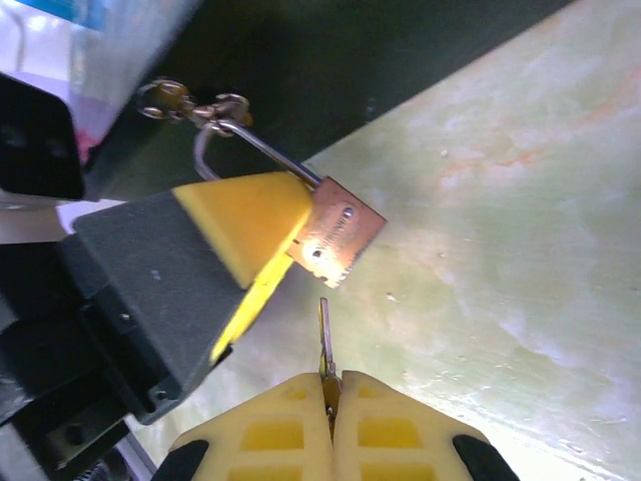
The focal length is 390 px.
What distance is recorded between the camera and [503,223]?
0.120 metres

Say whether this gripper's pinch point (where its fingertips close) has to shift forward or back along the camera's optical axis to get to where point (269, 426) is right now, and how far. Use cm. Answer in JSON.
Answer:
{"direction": "back", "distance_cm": 2.1}

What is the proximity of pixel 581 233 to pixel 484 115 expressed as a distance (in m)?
0.048

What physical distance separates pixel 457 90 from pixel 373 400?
0.355 feet

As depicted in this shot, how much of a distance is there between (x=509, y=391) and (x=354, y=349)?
0.063 metres

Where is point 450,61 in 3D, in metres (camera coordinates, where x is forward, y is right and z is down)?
(0.130, 0.043, -0.060)

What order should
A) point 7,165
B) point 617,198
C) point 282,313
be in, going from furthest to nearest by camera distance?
point 282,313 > point 7,165 > point 617,198

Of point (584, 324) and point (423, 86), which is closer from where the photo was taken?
point (584, 324)

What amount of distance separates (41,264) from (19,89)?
65 mm

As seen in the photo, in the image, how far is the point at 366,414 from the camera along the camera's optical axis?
0.072m

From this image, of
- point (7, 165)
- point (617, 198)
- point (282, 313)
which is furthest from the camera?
point (282, 313)

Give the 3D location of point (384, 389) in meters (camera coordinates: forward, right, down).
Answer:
(0.081, 0.013, 0.031)

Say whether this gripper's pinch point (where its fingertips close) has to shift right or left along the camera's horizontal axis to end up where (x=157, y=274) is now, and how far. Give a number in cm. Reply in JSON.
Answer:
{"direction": "left", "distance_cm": 4.5}

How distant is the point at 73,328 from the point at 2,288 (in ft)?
0.071

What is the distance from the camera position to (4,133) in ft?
0.411

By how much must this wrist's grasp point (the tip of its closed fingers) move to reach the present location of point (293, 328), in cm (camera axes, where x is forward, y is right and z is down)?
(9.9, -1.6, 0.6)

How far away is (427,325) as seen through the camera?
0.137 m

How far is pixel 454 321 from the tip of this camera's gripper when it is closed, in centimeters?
5.7

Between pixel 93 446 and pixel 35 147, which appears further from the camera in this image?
pixel 35 147

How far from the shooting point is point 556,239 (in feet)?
0.356

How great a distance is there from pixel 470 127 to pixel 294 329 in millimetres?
119

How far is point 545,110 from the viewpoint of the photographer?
0.370 feet

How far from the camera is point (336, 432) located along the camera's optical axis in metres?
0.065

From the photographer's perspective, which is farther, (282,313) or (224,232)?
(282,313)

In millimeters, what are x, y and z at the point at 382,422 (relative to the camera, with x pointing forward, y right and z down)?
(71, 11, 33)

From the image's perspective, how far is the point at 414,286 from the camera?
5.60 inches

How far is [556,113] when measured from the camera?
0.111 meters
